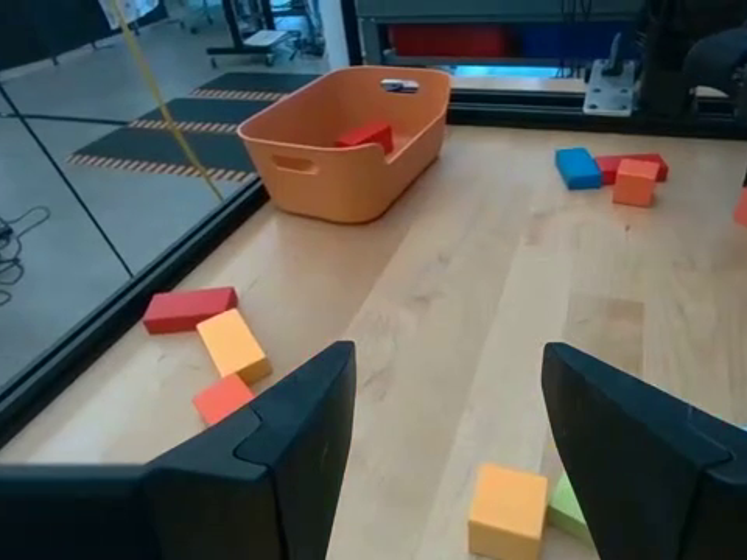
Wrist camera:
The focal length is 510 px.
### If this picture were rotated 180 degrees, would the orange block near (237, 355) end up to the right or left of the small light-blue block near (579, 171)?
right

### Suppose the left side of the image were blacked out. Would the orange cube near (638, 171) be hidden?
no

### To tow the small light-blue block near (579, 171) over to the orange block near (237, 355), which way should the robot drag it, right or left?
left

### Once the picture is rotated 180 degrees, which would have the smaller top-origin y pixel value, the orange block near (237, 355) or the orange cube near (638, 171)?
the orange block

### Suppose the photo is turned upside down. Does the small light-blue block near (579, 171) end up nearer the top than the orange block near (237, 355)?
no

